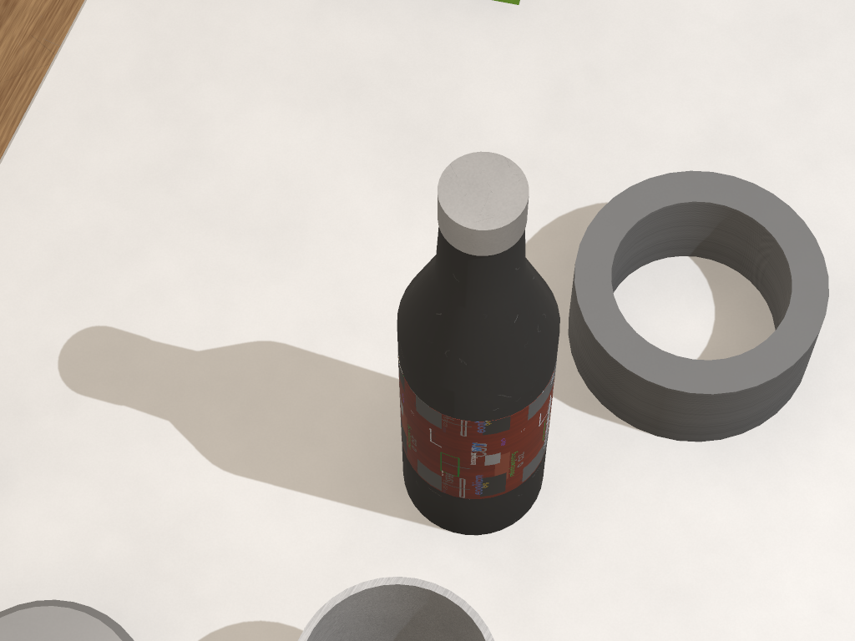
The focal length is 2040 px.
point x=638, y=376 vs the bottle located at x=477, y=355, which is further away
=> That would be point x=638, y=376.
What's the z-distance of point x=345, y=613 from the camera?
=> I'd say 761 mm.
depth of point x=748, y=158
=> It's 943 mm away.
